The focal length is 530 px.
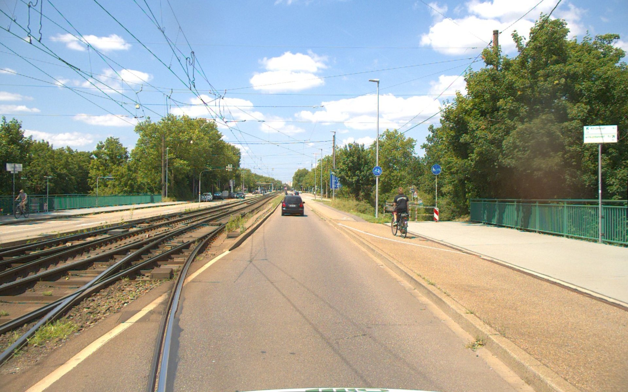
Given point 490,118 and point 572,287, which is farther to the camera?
point 490,118

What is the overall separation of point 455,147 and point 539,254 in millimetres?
16246

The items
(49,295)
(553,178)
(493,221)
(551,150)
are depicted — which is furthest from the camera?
(493,221)

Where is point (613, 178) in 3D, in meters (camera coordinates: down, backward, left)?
(-0.54, -20.94, -11.66)

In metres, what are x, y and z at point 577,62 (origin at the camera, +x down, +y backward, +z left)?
(-5.28, -22.45, -10.96)

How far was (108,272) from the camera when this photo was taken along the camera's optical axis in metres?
9.92

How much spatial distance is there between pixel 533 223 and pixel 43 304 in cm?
1913

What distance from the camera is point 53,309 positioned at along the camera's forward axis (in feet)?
22.7

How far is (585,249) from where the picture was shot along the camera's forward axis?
14797mm

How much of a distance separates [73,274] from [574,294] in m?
9.41

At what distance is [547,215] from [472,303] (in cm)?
1534

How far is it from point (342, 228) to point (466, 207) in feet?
42.9

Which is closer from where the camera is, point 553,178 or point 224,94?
point 553,178

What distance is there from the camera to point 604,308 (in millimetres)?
7179

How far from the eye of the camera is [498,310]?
667 centimetres

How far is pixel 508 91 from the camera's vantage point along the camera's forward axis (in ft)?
77.6

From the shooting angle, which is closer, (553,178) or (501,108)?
(553,178)

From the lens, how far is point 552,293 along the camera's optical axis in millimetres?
8317

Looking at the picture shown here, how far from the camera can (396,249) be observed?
14215 millimetres

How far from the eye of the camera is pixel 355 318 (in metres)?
6.57

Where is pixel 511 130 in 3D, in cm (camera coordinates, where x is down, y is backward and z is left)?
(-235, -2099, -766)

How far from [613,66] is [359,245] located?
509 inches

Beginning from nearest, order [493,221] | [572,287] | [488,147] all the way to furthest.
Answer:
[572,287]
[488,147]
[493,221]
